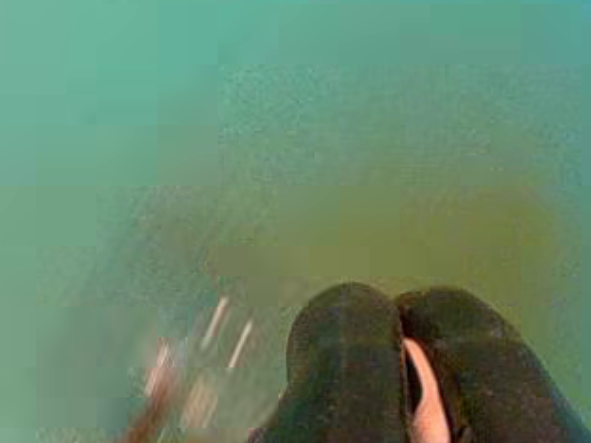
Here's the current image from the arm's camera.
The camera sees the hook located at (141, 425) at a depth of 13.5 cm.
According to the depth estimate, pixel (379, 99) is 11.8 cm from the camera.
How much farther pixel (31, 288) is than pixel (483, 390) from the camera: 7.4 cm.
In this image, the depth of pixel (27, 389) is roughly 14.5 cm.
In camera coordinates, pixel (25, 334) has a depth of 14.5 cm.
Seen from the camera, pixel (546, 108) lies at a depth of 10.9 cm.
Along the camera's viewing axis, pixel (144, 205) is 13.4 cm out.
